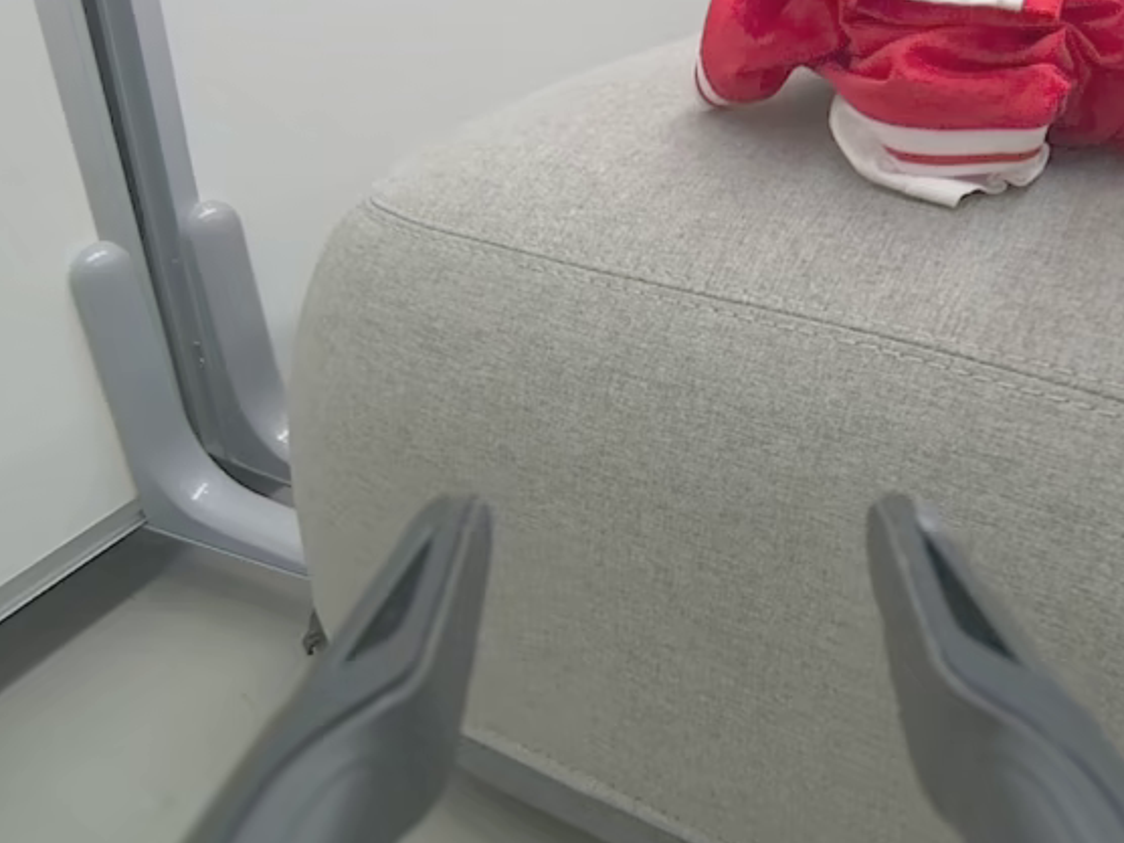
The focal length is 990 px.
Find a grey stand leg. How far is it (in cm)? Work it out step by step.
Pixel: (195, 500)
Edge pixels: (71, 278), (248, 561)
Size in the image = sqrt((248 - 71)^2 + (561 - 278)^2) = 334 px
Physical size ≈ 19.5 cm
Distance from the camera = focal length * physical size / size in the image = 990 * 19.5 / 334 = 57.8 cm
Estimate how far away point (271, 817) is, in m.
0.070
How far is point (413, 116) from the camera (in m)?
0.769
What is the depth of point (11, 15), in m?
0.480
